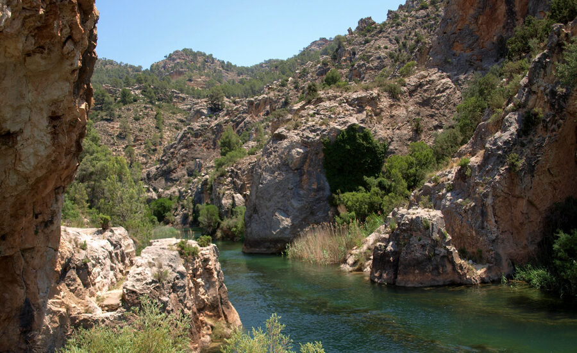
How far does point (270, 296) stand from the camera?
56.5 feet

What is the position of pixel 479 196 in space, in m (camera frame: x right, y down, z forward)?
(8.15, 0.86, 17.02)

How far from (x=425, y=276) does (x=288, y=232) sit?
1477 centimetres

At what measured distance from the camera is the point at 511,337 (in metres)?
10.8

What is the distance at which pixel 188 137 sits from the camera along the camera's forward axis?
73.4 m

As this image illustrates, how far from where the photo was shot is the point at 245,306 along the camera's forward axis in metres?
15.8

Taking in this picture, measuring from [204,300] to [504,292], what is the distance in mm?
10992

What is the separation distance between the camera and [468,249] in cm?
1714

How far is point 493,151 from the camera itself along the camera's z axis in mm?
17016

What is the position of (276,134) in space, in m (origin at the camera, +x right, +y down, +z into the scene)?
(-0.99, -3.50, 33.22)

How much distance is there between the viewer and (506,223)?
1641 centimetres

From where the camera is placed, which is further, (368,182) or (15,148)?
(368,182)

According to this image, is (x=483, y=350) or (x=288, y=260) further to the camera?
(x=288, y=260)

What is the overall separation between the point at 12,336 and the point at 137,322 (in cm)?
198

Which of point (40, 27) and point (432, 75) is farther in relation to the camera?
point (432, 75)

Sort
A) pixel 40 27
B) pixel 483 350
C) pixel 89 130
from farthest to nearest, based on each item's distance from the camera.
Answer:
pixel 89 130, pixel 483 350, pixel 40 27

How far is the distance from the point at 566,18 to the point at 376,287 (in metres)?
14.6

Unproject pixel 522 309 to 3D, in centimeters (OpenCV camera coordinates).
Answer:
(749, 427, 1277)

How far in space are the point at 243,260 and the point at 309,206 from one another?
650 centimetres

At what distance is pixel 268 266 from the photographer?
2547 centimetres

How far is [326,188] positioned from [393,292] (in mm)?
15264

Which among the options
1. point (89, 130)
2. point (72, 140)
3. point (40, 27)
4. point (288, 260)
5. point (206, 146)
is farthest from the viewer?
point (206, 146)

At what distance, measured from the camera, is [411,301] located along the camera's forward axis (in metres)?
14.9
